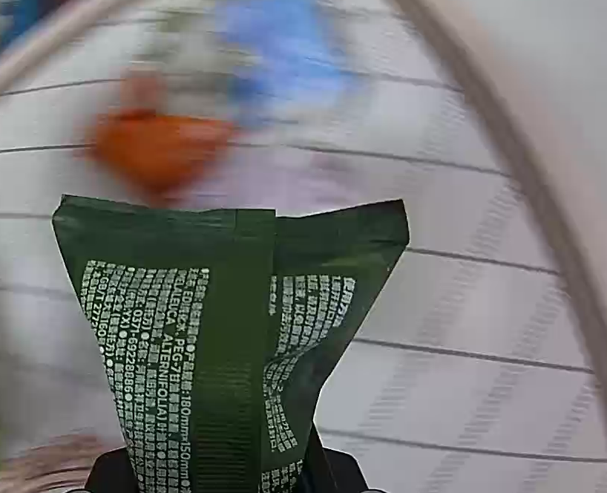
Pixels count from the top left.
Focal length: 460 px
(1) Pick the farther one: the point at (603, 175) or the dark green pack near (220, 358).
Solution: point at (603, 175)
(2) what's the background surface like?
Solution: it's a pale surface with thin dark lines running across it and some blurry colourful shapes.
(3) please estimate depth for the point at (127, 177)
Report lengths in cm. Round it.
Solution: 27
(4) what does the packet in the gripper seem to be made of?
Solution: thin, flexible plastic, it seems
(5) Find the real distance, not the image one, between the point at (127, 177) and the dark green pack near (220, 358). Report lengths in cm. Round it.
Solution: 23
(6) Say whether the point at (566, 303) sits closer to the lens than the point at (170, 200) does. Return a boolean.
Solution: True
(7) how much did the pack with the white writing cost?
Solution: can't tell from the photo
